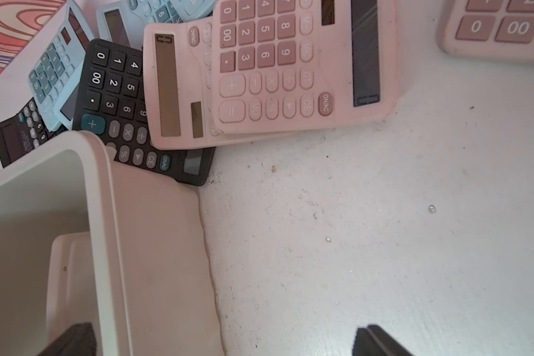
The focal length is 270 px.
If the gripper's fingertips can go 0.4 m, is the black calculator seen at 109,114 close enough to reach in a straight line? Answer yes or no. Answer: yes
Does the black calculator seen at 109,114 appear to the left or to the right of the pink calculator seen at 305,38 in the frame? Answer: left
Will the fingertips stop short of the pink calculator seen at 305,38 if the gripper is pushed forward 0.4 m? Answer yes or no. Answer: no
In image coordinates, must the black calculator seen at 109,114 move up or down to reach the pink calculator seen at 305,38? Answer: up
